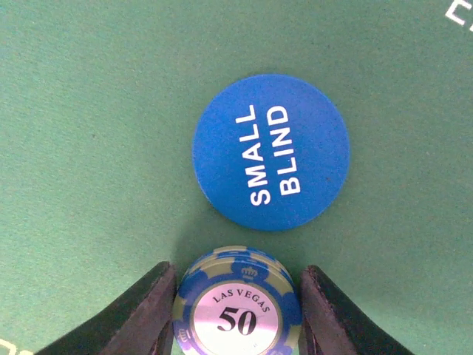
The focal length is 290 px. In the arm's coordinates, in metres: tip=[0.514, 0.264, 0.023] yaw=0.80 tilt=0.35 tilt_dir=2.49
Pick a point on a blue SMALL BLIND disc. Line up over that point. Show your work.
Blue SMALL BLIND disc: at (271, 151)
Going straight down, the gripper lands at: (240, 279)
Gap right in the image ~ 0.009 m
Gap up in the image ~ 0.042 m
Image right, in the arm's axes = (cos(yaw), sin(yaw)) = (cos(0.80), sin(0.80)) = (0.697, 0.717)
Image up, in the arm's axes = (-sin(yaw), cos(yaw)) = (-0.717, 0.697)
Move = gap right * image right + gap up * image up = 0.009 * (0.697, 0.717) + 0.042 * (-0.717, 0.697) = (-0.024, 0.036) m
Target = tip + move = (0.514, 0.264) + (-0.024, 0.036) = (0.490, 0.300) m
Length of the move = sqrt((-0.024)**2 + 0.036**2) = 0.043 m
Lined up already (within 0.02 m)? 0.043 >= 0.02, so no
